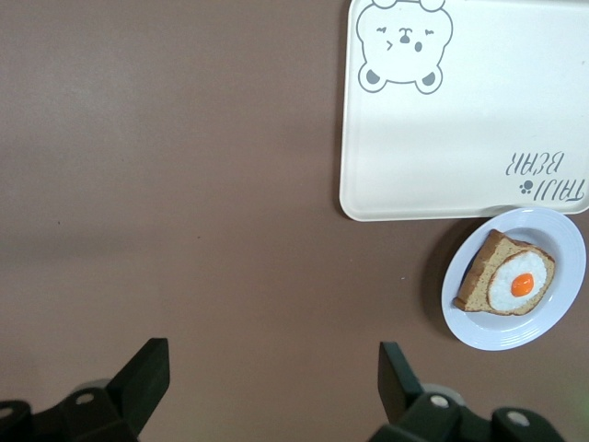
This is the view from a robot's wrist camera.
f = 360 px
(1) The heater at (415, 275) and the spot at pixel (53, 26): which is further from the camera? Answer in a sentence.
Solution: I can't tell, because I don't see any heater.
